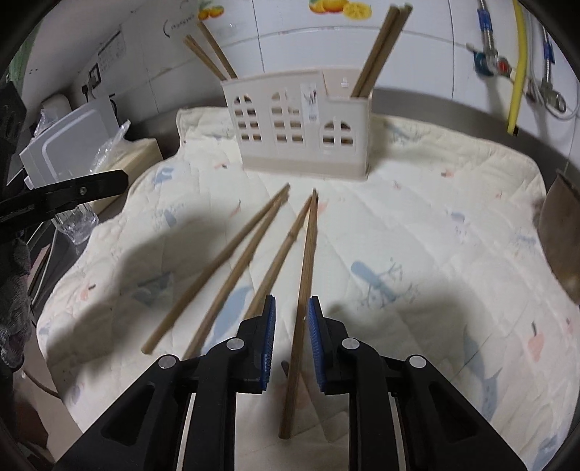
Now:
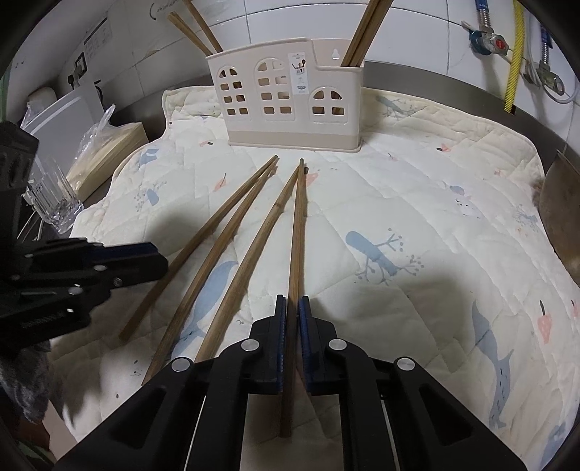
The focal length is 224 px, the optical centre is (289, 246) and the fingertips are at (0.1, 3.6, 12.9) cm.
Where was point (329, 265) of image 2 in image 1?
[335, 293]
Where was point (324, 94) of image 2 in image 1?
[334, 124]
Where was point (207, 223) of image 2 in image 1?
[224, 249]
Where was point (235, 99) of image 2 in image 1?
[248, 126]
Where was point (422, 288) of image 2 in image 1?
[417, 313]
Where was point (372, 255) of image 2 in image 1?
[374, 284]
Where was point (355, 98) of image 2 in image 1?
[363, 129]
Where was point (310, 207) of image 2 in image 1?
[320, 237]
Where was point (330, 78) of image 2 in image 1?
[340, 110]
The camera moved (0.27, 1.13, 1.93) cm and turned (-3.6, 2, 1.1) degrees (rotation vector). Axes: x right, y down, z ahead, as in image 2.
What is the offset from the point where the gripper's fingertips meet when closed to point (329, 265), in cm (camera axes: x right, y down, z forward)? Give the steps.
Same point in image 1: (335, 293)
Lens distortion: too large to triangulate
Depth by eye ~ 14.9 cm
Right of the camera = (x - centre x) * depth / focal length = (329 - 289) * 14.9 / 224 = 2.7 cm
Down from the camera = (y - centre y) * depth / focal length = (265 - 246) * 14.9 / 224 = 1.3 cm
Offset = (right, down, depth) - fingertips = (2.7, 1.3, 14.9) - (0.1, 3.6, 12.9) = (2.6, -2.3, 2.0) cm
Between the fingers? no
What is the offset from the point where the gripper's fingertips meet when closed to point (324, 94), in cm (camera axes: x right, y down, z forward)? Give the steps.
Same point in image 1: (334, 124)
Lens distortion: too large to triangulate
Depth by eye ~ 20.2 cm
Right of the camera ~ 3.8 cm
Down from the camera ~ -16.8 cm
Offset = (right, down, depth) - fingertips = (3.8, -16.8, 20.2) - (0.1, 3.6, 12.9) = (3.7, -20.4, 7.3) cm
Between the fingers? no
